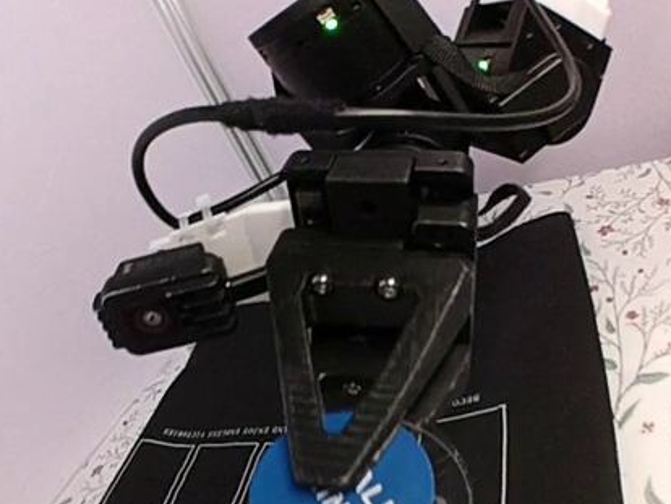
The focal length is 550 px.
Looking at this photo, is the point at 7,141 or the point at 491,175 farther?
the point at 491,175

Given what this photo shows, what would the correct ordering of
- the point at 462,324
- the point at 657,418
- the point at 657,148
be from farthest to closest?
the point at 657,148 > the point at 657,418 > the point at 462,324

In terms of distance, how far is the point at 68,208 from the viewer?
0.647 meters

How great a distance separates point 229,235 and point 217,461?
346 millimetres

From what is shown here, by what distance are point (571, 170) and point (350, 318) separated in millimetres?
640

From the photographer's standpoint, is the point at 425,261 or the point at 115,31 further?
the point at 115,31

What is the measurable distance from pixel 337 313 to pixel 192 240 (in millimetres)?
74

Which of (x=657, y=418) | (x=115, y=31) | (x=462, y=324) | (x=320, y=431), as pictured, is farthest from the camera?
(x=115, y=31)

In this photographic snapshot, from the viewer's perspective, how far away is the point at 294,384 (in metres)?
0.153

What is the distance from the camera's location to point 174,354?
0.747 meters

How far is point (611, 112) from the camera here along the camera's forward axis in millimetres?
649

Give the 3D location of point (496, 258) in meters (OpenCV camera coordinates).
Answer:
(0.173, 0.006, 0.578)

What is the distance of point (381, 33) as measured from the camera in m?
0.223

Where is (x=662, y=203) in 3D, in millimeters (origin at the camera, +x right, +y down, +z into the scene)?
(349, -55, 521)

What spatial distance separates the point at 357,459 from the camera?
0.133m

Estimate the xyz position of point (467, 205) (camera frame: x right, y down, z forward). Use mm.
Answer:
(41, -15, 169)

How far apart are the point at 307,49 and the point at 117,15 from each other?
0.676m

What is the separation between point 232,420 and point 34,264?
0.306m

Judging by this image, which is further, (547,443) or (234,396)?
(234,396)

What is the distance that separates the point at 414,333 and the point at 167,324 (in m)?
0.102

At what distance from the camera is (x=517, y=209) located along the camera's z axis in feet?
2.073

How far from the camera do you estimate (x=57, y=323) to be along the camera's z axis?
609 mm

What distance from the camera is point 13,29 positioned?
0.601m
